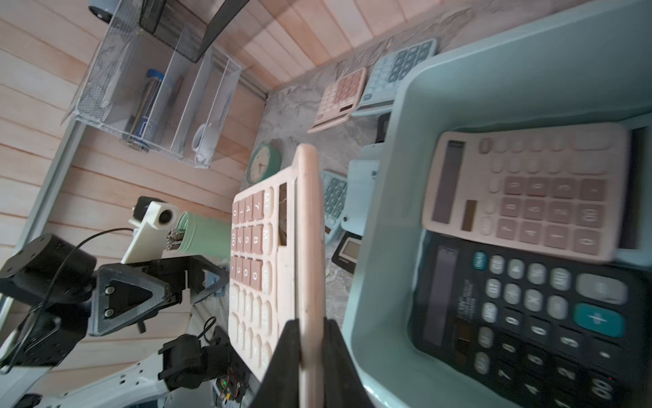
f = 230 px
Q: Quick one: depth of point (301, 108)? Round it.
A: 67cm
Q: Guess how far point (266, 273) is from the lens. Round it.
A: 13cm
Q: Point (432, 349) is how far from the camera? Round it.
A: 24cm
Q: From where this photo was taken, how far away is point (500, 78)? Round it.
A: 22cm
